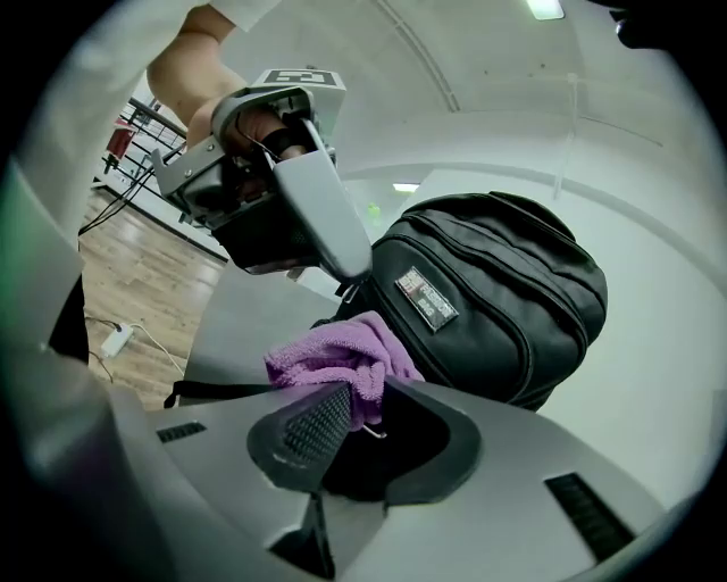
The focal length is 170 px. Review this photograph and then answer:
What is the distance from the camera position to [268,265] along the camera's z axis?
0.126 m

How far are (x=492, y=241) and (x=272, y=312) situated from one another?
0.559 metres

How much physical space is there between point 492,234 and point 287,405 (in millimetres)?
250

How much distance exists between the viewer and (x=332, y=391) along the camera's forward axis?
83mm

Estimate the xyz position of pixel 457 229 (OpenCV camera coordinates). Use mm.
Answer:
(110, -80, 189)

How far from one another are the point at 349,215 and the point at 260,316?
46.3cm

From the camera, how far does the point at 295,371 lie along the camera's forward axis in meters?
0.095

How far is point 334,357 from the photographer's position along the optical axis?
0.102 m

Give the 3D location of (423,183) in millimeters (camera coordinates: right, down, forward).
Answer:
(483, -963, 1307)

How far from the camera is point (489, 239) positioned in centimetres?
16.5

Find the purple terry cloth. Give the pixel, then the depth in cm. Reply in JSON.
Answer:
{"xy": [336, 351], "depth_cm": 10.4}

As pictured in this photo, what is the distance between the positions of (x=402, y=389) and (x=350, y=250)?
3.24 inches

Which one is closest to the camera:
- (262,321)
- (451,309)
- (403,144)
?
(451,309)

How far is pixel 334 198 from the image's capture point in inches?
3.35

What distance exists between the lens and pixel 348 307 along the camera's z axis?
20.0cm

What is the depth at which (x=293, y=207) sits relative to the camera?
0.267ft

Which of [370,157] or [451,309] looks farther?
[370,157]

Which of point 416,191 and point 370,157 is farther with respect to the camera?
point 370,157
